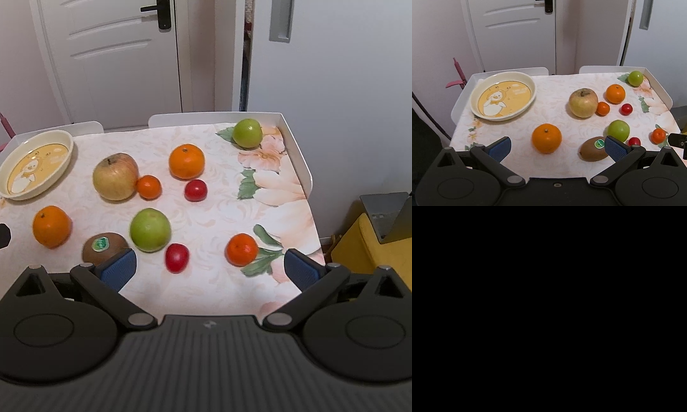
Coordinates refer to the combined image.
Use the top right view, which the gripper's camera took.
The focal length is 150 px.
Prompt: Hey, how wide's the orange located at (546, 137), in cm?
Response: 5.7 centimetres

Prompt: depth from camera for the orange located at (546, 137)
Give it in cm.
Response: 26.6 centimetres

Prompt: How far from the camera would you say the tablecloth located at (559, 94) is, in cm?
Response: 41.7 centimetres

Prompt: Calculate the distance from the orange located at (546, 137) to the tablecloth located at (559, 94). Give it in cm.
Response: 17.8 centimetres

